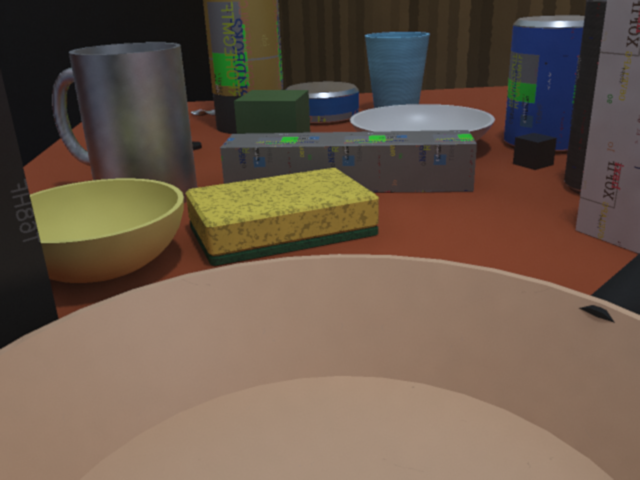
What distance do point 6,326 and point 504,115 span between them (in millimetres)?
589

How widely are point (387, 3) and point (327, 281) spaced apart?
3473mm

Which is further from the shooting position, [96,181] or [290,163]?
[290,163]

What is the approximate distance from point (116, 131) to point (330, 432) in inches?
11.15

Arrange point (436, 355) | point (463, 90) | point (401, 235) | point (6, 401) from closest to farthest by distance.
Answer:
point (6, 401)
point (436, 355)
point (401, 235)
point (463, 90)

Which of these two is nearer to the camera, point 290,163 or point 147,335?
point 147,335

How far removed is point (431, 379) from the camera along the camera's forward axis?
0.782 feet

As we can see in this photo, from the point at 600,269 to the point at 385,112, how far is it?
32.5 centimetres

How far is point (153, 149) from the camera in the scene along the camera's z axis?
42.7 cm

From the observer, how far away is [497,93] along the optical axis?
81.1 centimetres

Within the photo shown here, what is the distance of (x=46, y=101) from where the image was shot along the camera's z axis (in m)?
3.158

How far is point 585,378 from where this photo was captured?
20.7 cm

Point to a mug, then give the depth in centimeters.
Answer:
[129, 113], 41.3 centimeters

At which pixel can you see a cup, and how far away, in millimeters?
(396,66), 673 millimeters

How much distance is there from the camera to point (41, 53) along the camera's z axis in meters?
3.082

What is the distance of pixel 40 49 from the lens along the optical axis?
3.074 meters

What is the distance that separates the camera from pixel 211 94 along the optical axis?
3.884m

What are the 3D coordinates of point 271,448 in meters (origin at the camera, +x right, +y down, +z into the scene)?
(-0.016, 0.071, 0.210)

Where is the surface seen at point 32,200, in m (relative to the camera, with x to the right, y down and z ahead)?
(-0.172, -0.024, 0.368)
